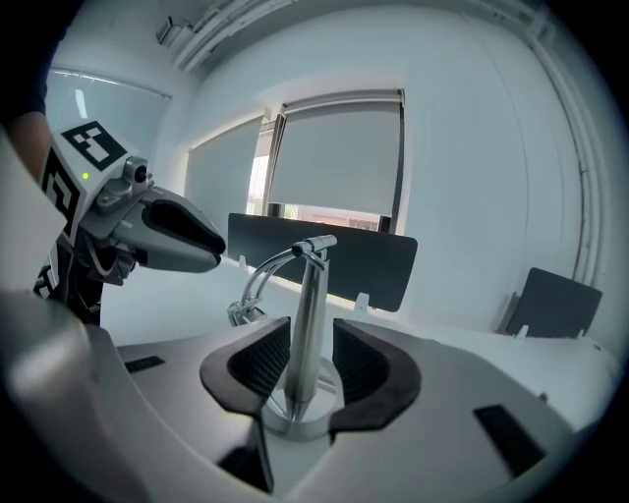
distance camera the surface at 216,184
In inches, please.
39.6
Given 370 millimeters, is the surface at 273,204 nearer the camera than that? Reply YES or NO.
NO
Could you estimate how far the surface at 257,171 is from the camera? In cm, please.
90.9
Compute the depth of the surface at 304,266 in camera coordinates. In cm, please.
53.7
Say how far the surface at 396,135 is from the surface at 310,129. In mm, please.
473
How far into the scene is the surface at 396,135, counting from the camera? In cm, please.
56.4
